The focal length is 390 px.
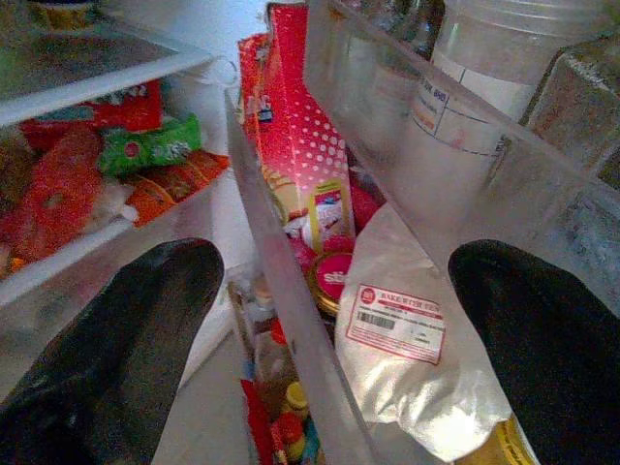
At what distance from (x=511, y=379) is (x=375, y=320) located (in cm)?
13.9

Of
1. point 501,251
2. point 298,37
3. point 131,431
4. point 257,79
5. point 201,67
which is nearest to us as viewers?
point 131,431

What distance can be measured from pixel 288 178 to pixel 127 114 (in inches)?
14.86

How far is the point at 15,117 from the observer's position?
1.374 feet

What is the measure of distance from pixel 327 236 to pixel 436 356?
0.156 m

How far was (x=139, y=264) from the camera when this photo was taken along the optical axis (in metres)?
0.077

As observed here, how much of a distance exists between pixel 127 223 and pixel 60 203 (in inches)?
3.83

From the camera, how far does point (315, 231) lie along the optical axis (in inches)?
13.33

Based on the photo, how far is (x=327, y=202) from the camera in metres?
0.340

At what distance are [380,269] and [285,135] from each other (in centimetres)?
16.1

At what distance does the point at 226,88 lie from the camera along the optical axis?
2.121 feet

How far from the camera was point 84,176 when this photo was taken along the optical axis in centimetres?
55.9

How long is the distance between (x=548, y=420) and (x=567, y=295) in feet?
0.076

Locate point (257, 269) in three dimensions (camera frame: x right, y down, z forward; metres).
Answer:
(-0.106, 0.077, 0.766)

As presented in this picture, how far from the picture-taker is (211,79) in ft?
2.128

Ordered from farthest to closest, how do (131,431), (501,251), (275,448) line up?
(275,448) > (501,251) > (131,431)

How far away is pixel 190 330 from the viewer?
0.300 feet

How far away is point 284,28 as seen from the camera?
0.307 meters

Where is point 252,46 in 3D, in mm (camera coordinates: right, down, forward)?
(-61, -192, 400)

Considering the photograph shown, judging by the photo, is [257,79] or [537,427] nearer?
[537,427]

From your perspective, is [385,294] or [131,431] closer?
[131,431]

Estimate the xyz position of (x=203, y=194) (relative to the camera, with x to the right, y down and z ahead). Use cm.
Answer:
(-21.5, -7.3, 78.1)

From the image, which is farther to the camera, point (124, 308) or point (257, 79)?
point (257, 79)
